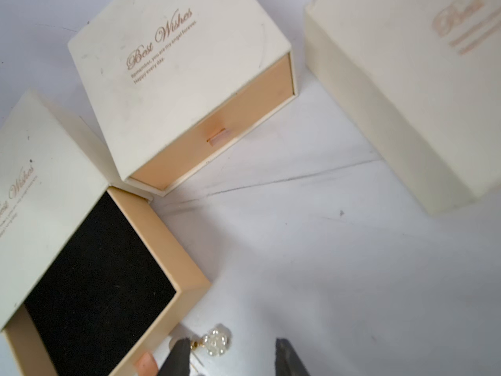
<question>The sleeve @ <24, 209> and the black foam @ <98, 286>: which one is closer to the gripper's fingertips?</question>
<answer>black foam</answer>
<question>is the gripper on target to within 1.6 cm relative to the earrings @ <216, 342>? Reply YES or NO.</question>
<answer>NO</answer>
